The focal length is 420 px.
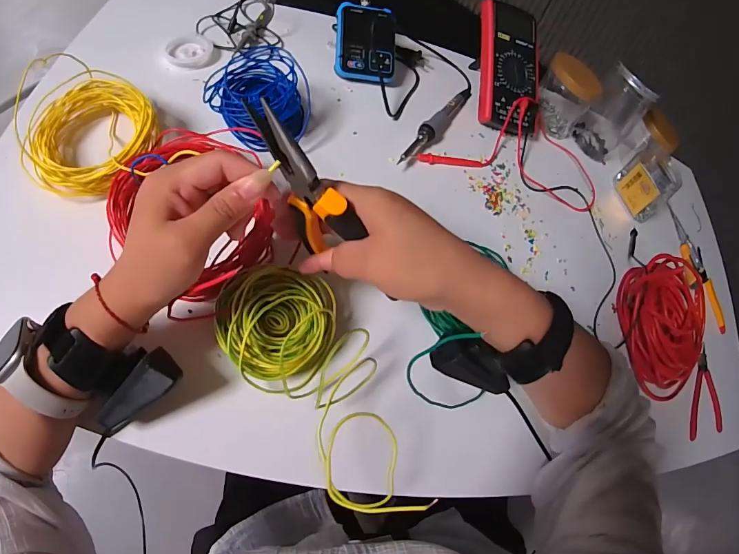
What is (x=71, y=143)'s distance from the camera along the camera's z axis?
1.101ft

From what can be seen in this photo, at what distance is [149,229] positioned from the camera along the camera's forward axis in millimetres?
200

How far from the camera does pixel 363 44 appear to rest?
1.516 feet

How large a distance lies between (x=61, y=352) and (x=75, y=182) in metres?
0.17

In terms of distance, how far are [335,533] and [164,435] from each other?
24.5 cm

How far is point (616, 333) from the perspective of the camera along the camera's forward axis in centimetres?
45.1

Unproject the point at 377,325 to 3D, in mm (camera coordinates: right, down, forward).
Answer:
(7, 41, 363)

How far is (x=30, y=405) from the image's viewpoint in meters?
0.19

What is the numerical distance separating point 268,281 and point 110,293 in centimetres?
12.5

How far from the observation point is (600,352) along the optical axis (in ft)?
0.91

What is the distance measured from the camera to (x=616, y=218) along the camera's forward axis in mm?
539

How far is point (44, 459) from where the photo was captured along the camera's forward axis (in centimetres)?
20.8

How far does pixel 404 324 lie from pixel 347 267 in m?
0.14

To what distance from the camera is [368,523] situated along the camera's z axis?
0.54m

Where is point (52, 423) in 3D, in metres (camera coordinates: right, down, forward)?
(-0.197, 0.106, 0.207)

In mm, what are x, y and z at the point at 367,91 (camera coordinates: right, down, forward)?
(5, -223, 481)
